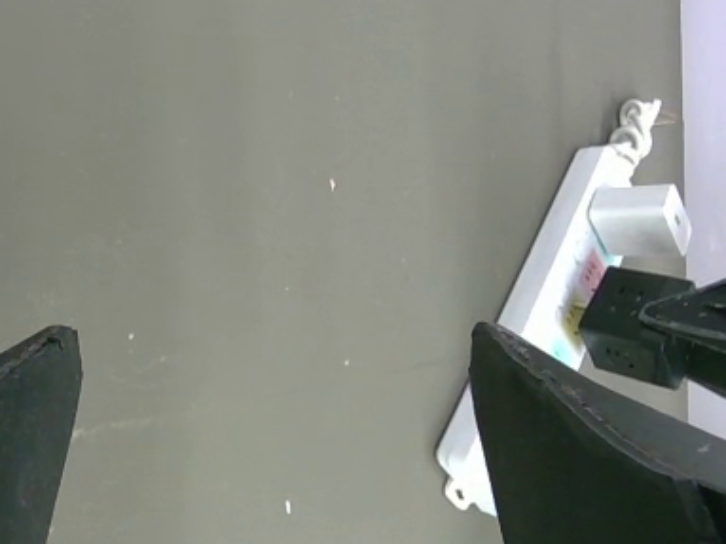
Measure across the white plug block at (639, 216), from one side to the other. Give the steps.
True size: about 5.4 cm
Opposite edges: (639, 186), (639, 254)
Size in pixels = 254 - 186 = 68 px
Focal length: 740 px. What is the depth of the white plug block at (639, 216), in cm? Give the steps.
Depth = focal length * true size / size in pixels = 740 * 5.4 / 68 = 58.8 cm
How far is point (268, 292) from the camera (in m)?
0.406
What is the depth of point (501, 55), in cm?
55.0
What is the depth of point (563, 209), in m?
0.578
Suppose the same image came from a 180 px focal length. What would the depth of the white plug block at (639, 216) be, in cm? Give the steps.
Depth = focal length * true size / size in pixels = 180 * 5.4 / 68 = 14.3 cm
